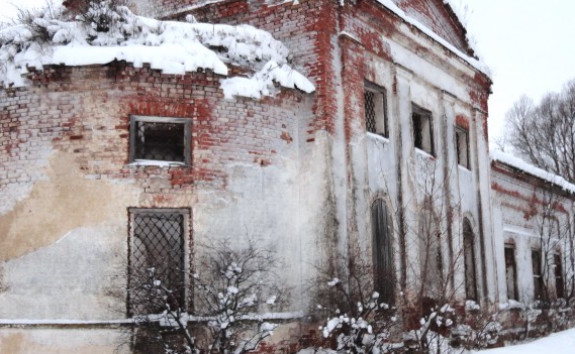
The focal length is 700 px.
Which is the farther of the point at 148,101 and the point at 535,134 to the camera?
the point at 535,134

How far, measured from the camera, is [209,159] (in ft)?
35.0

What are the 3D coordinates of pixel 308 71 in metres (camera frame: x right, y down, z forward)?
(0.36, -1.80, 11.88)

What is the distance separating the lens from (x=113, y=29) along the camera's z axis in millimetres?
10534

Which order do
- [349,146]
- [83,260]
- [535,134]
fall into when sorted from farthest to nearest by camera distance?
[535,134] → [349,146] → [83,260]

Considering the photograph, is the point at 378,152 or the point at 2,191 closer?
the point at 2,191

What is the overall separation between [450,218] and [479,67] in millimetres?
4505

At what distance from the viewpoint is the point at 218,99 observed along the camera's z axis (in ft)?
35.6

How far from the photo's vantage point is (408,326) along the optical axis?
12.9 m

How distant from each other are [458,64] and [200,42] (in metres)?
7.70

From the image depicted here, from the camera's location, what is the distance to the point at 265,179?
11.1 metres

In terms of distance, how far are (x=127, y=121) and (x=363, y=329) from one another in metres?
4.79

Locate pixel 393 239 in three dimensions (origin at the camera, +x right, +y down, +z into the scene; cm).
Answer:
(193, 114, 1293)

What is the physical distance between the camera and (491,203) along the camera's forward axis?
18303mm

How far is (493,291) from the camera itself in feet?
56.7

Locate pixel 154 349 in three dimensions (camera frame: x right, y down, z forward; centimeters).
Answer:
(-188, 243, 983)

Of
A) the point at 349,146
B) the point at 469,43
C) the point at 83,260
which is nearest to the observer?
the point at 83,260

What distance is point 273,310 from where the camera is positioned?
10889 millimetres

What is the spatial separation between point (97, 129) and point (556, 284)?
56.1 ft

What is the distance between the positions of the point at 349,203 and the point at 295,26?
320 centimetres

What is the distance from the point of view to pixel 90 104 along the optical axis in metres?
10.2

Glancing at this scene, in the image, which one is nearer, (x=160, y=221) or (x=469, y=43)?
(x=160, y=221)

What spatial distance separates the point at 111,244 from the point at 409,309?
5.79 meters
